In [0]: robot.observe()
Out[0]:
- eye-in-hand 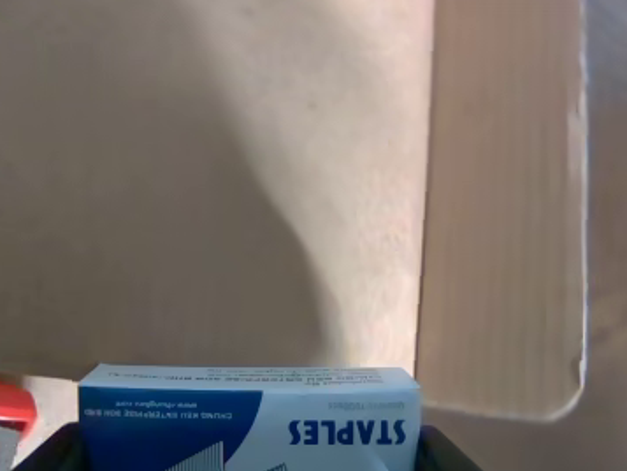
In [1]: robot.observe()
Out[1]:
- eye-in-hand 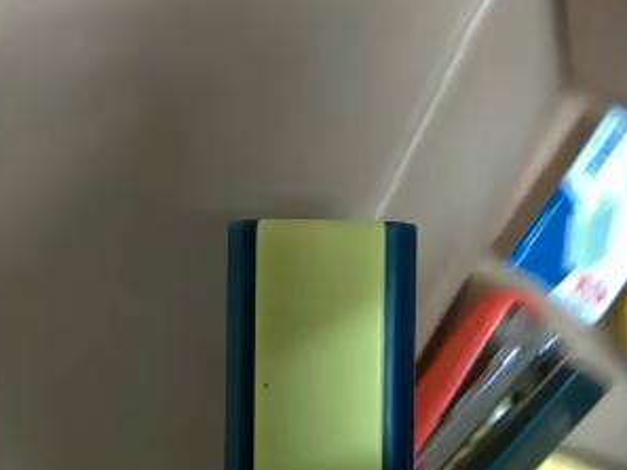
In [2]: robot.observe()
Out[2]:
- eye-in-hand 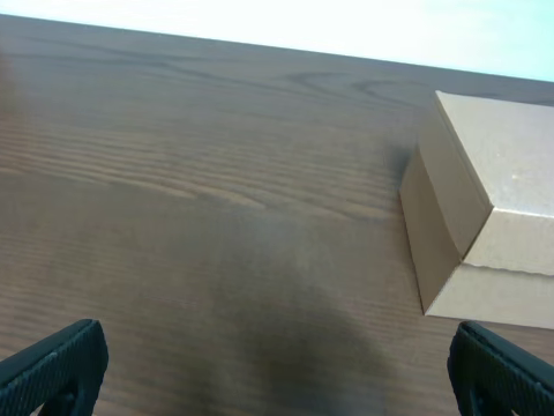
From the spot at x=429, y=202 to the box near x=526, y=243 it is 7.6 cm.
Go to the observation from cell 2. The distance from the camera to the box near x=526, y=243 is 19.9 cm.
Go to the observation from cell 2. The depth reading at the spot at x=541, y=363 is 7.2 cm.
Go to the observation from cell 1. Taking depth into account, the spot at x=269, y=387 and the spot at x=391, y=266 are 2.0 cm apart.
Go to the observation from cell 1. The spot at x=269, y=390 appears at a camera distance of 7.9 cm.
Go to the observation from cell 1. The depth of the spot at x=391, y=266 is 8.1 cm.
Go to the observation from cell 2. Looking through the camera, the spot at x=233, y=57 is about 53.9 cm away.
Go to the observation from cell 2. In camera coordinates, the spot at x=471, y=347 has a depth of 8.6 cm.
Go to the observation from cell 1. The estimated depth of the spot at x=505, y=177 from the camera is 19.2 cm.
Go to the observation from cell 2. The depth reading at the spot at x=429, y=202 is 26.8 cm.
